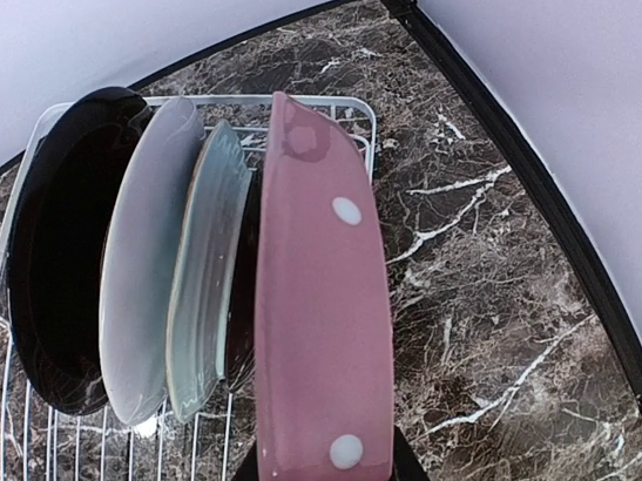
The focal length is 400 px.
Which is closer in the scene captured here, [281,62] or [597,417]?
[597,417]

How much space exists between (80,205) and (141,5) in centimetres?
33.0

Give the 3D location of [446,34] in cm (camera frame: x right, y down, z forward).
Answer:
(17.5, -28.8, 49.5)

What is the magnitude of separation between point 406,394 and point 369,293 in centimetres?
28.9

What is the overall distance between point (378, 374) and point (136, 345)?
5.35 inches

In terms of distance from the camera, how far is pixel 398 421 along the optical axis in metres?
0.320

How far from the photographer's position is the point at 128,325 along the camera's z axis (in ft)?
0.520

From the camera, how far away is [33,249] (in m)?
0.155

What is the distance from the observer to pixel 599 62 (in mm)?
282

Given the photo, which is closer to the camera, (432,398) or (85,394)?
(85,394)

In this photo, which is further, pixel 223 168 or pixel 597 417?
pixel 597 417

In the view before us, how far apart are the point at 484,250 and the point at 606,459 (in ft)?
0.832

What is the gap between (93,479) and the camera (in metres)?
0.313

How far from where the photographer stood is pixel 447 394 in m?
0.323

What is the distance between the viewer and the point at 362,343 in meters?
0.069

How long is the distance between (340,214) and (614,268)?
44.2 cm

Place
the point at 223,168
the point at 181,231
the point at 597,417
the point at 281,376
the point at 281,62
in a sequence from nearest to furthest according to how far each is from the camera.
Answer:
1. the point at 281,376
2. the point at 181,231
3. the point at 223,168
4. the point at 597,417
5. the point at 281,62

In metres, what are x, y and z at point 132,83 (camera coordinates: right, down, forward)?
(-0.253, -0.209, 0.471)

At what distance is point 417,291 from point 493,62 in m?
0.308

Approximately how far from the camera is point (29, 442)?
325mm

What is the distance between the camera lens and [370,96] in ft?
1.371

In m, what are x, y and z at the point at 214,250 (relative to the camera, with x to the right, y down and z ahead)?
(-0.050, 0.005, 0.183)

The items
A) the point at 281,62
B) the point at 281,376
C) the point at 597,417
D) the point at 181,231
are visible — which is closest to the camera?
the point at 281,376
